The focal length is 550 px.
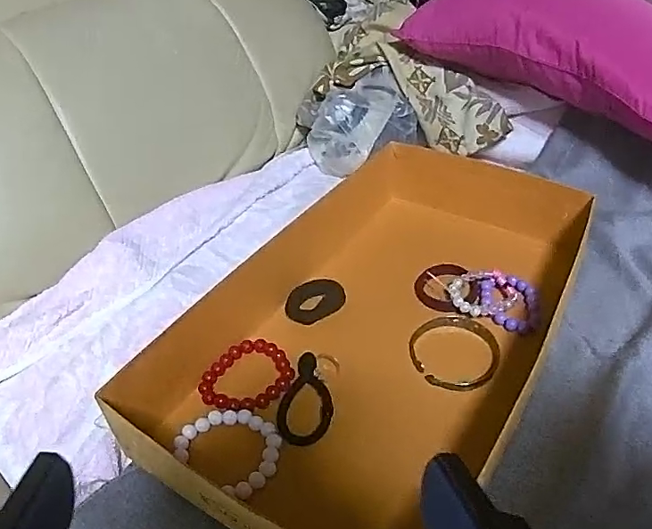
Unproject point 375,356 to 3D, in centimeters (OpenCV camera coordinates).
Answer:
(3.4, 6.1, 36.5)

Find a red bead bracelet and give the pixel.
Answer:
(245, 375)

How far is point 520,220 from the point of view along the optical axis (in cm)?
47.4

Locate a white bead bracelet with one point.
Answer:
[229, 451]

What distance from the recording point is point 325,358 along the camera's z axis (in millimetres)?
366

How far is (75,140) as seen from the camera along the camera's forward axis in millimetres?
459

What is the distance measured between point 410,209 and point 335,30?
392mm

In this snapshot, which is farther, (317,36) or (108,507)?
(317,36)

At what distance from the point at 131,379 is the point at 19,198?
0.775 ft

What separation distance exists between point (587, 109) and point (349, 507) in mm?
511

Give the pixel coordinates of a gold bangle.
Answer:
(456, 352)

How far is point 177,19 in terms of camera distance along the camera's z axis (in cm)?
55.9

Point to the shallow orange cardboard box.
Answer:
(435, 442)

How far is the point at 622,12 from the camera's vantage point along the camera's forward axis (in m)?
0.560

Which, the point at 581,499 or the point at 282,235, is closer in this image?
the point at 581,499

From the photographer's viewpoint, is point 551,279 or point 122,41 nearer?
point 551,279

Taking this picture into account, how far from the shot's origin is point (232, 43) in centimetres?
59.8

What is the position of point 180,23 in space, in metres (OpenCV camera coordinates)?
(-0.153, -0.275, 0.560)

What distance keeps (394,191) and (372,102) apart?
0.147 metres

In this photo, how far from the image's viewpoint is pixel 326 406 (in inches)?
12.83

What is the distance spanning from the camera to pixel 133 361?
295 mm
